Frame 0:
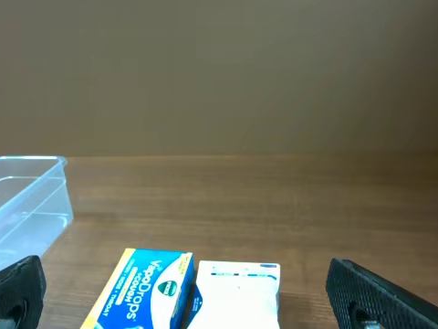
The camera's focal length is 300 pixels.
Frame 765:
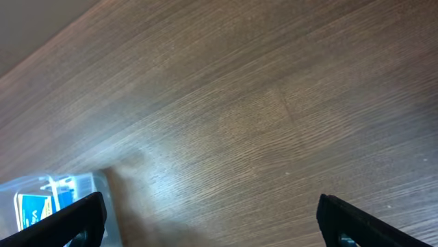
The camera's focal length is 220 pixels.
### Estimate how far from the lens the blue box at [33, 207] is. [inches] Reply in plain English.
Estimated at 12.1 inches.

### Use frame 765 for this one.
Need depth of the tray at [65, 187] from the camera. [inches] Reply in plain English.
Approximately 12.5 inches.

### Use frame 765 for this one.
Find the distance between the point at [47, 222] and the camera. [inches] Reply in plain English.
2.6 inches from the camera.

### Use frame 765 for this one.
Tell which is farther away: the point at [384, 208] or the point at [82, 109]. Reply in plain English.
The point at [82, 109].

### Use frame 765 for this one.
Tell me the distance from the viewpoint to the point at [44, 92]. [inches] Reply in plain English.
16.4 inches.

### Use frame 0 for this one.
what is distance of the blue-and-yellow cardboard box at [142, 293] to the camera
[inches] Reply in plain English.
10.9 inches.

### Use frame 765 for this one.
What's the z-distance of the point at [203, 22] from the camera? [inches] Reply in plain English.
Roughly 13.4 inches from the viewpoint.

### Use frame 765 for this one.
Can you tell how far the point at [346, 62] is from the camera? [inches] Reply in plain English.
I'd estimate 11.2 inches.

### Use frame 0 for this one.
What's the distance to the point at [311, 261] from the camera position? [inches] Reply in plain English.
Somewhere near 14.0 inches.

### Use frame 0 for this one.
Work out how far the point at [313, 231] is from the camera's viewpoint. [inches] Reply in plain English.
About 15.9 inches from the camera.

